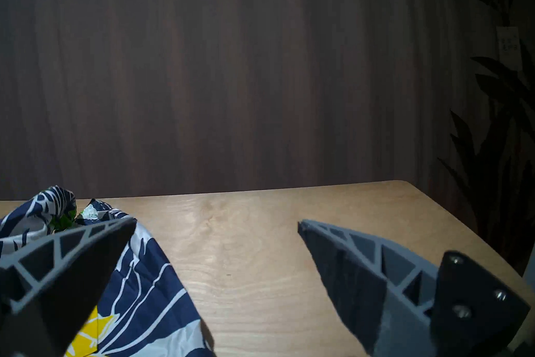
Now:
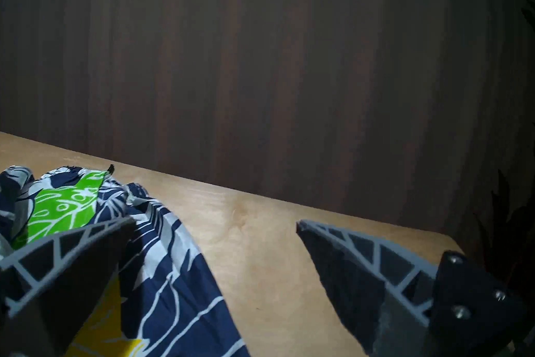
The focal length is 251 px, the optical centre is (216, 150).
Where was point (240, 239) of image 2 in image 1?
[209, 229]
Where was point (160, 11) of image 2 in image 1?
[107, 54]
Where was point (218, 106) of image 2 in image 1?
[181, 127]
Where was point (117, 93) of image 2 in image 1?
[85, 139]
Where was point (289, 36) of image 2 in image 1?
[228, 49]
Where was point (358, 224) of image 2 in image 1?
[314, 192]
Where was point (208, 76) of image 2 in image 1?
[165, 102]
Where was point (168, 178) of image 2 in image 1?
[142, 199]
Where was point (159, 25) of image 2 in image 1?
[109, 68]
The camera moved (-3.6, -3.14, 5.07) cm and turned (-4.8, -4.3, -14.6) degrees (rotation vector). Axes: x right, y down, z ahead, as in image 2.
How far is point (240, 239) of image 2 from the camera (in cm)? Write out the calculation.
In image 1: (209, 229)
Lens distortion: small
With the camera's turn undone = (209, 229) rotated by (4.8, 4.3, 14.6) degrees = (211, 205)
Parallax in y = 205 - 239 = -34 px
Pixels from centre = 205 - 150 = 55 px
Depth = (focal length * move down - pixels from centre * move ahead) / parallax = (251 * (-3.14) - 55 * 5.07) / (-34) = (-788.14 - 278.85) / (-34) = -1066.99 / (-34) = 31.4 cm
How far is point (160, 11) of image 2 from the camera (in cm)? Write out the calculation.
In image 1: (107, 54)
Lens distortion: small
With the camera's turn undone = (107, 54) rotated by (4.8, 4.3, 14.6) degrees = (155, 9)
Parallax in x = 155 - 160 = -5 px, too small to triangulate
Depth ~ 95.6 cm
